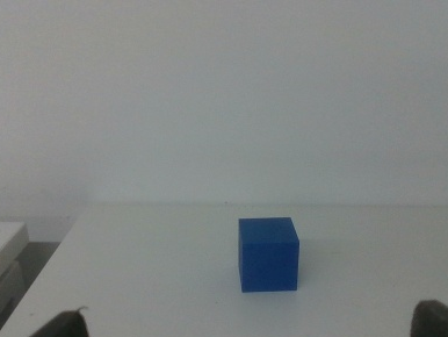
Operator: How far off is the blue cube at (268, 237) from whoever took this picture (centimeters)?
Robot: The blue cube at (268, 237) sits about 44.7 centimeters away.
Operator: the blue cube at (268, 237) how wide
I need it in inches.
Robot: About 1.9 inches.
